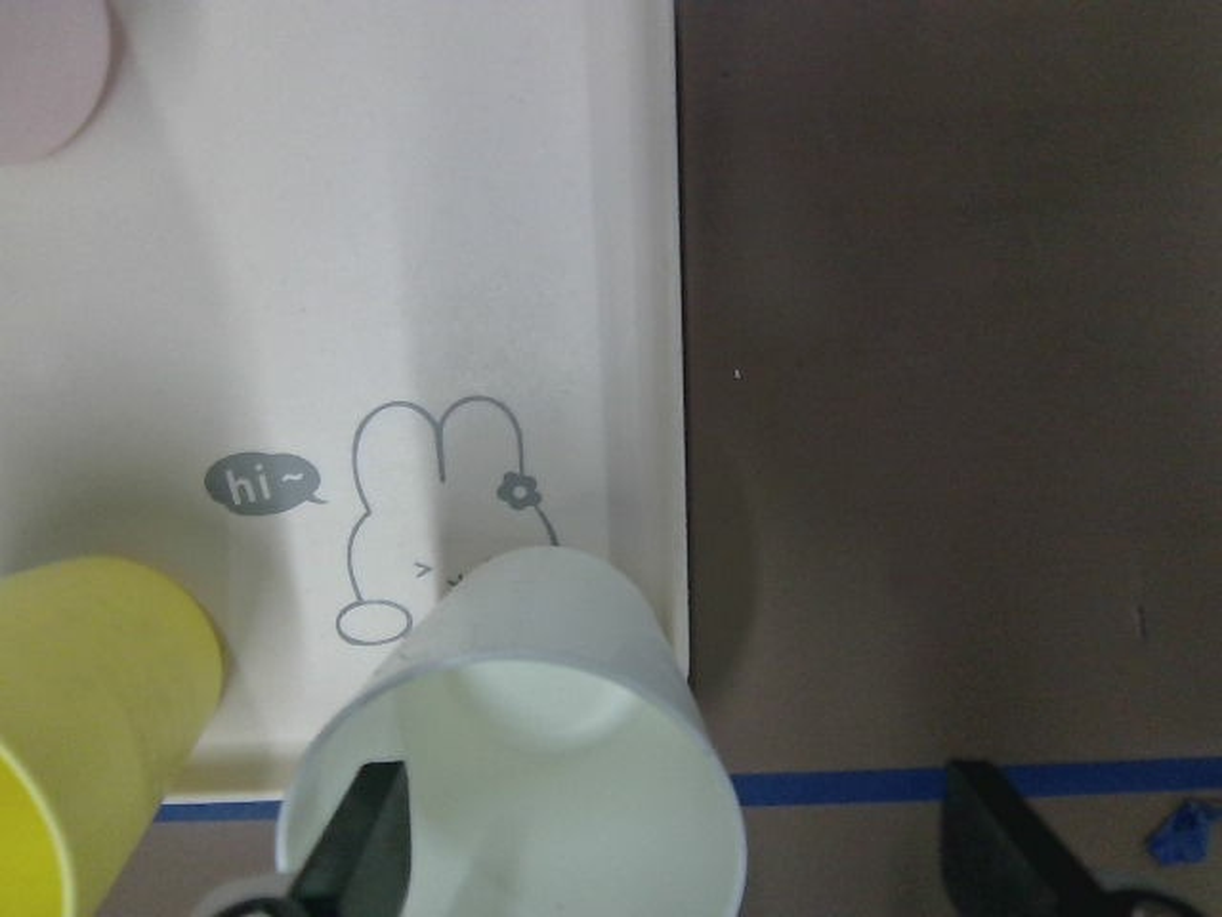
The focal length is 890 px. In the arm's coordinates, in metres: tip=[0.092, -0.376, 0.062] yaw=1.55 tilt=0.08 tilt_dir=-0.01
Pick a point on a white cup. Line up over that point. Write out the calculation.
White cup: pixel (537, 707)
Going straight down, the gripper lands at: (684, 779)
Gap right in the picture ≈ -0.034 m
Gap up in the picture ≈ -0.019 m, ignoring height (the point only appears above the landing spot because of the viewpoint)
Picture right, in the arm's axes = (cos(yaw), sin(yaw)) = (cos(1.55), sin(1.55)) = (0.021, 1.000)
Picture up, in the arm's axes = (-sin(yaw), cos(yaw)) = (-1.000, 0.021)
Move = gap right * picture right + gap up * picture up = -0.034 * (0.021, 1.000) + (-0.019) * (-1.000, 0.021) = (0.018, -0.034) m
Target = tip + move = (0.092, -0.376) + (0.018, -0.034) = (0.110, -0.410) m
Length of the move = sqrt(0.018^2 + (-0.034)^2) = 0.038 m
Lined up already (within 0.02 m)? 0.038 >= 0.02, so no
